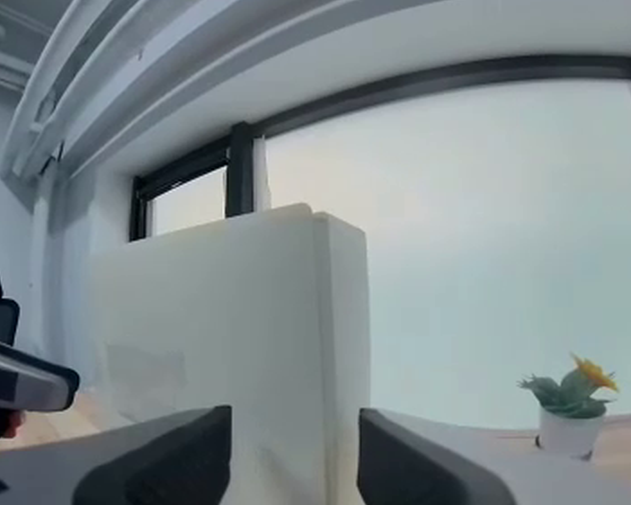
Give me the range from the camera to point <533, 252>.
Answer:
approx. 737 millimeters
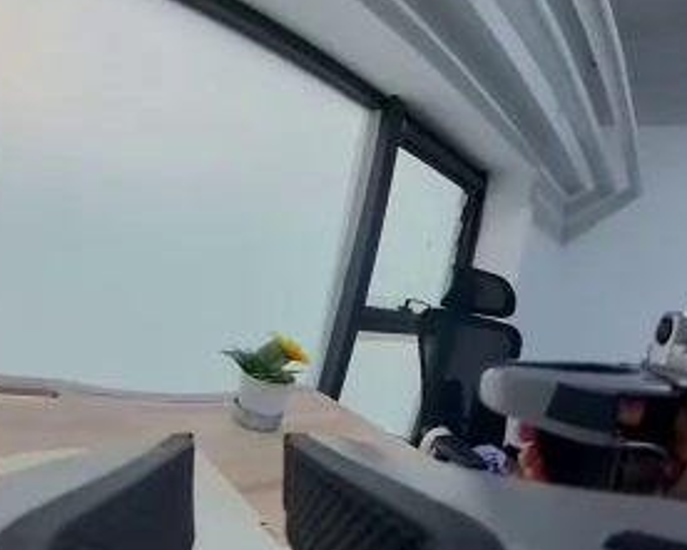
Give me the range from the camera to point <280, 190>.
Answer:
approx. 1236 millimeters
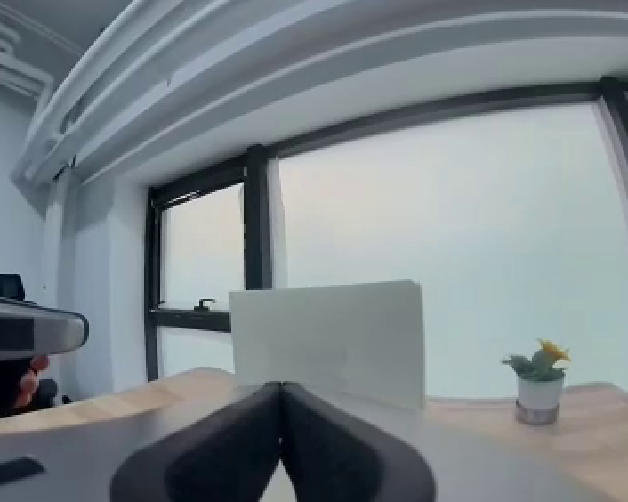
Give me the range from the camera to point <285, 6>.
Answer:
approx. 729 millimeters
